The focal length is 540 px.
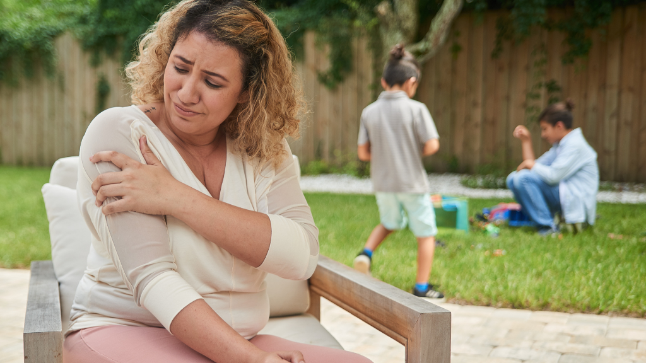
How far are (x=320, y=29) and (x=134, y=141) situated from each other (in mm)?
7939

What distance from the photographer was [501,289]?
3312 mm

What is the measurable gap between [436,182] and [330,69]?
8.47ft

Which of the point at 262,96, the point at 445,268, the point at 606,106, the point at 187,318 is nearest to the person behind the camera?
the point at 187,318

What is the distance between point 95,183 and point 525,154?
15.4ft

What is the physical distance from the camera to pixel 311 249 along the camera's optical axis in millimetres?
1487

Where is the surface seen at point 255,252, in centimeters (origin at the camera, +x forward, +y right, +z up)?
(133, -17, -17)

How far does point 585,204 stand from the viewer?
194 inches

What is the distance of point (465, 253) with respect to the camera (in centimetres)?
414

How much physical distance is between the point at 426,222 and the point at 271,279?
1870 mm

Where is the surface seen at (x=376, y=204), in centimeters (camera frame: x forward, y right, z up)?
(623, 61, -27)

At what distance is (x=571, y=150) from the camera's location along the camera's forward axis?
499cm

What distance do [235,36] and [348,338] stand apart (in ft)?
6.21

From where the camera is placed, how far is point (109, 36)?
10039mm

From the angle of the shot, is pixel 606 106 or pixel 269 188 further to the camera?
pixel 606 106

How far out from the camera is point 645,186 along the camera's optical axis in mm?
7848

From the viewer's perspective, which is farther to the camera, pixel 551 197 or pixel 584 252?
pixel 551 197

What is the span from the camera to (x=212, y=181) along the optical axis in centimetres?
146

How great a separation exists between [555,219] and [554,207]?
0.45 feet

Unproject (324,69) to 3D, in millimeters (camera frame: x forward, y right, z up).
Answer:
(9070, 26, 1880)

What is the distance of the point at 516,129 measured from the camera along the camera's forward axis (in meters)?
4.96

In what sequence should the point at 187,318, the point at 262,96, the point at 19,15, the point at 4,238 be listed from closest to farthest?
the point at 187,318 → the point at 262,96 → the point at 4,238 → the point at 19,15

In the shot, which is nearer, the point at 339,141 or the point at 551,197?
the point at 551,197
